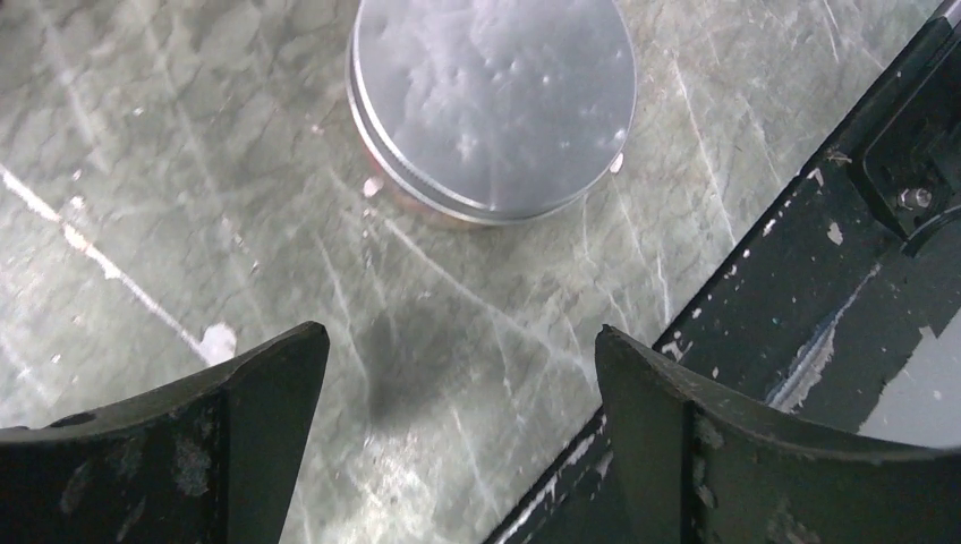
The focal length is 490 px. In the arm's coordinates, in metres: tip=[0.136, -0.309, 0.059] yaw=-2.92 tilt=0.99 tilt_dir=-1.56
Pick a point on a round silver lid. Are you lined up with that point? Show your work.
Round silver lid: at (495, 79)
Where the gripper would land if it went straight down: (429, 326)
Gap right in the image ≈ 0.003 m
Gap up in the image ≈ 0.068 m
Image right, in the arm's axes = (cos(yaw), sin(yaw)) = (cos(-2.92), sin(-2.92)) = (-0.976, -0.220)
Image up, in the arm's axes = (-sin(yaw), cos(yaw)) = (0.220, -0.976)
Move = gap right * image right + gap up * image up = 0.003 * (-0.976, -0.220) + 0.068 * (0.220, -0.976) = (0.012, -0.067) m
Target = tip + move = (0.136, -0.309) + (0.012, -0.067) = (0.148, -0.376) m
Distance to move = sqrt(0.012^2 + (-0.067)^2) = 0.068 m
Lined up (within 0.02 m)? 0.068 >= 0.02, so no
